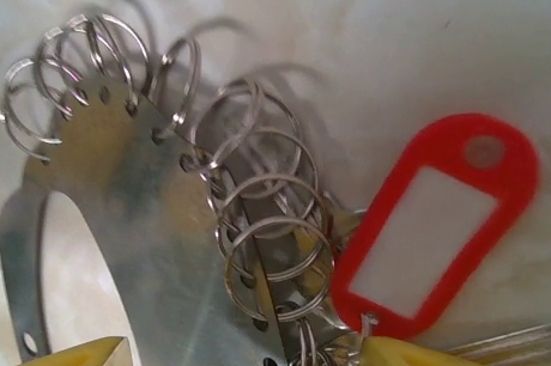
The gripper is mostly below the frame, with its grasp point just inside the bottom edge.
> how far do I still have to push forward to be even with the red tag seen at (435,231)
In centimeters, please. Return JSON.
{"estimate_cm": 0.6}
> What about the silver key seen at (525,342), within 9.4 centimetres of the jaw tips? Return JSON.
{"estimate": true}
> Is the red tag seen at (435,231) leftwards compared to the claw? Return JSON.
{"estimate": false}
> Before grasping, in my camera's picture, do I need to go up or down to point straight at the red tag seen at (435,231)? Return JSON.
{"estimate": "up"}
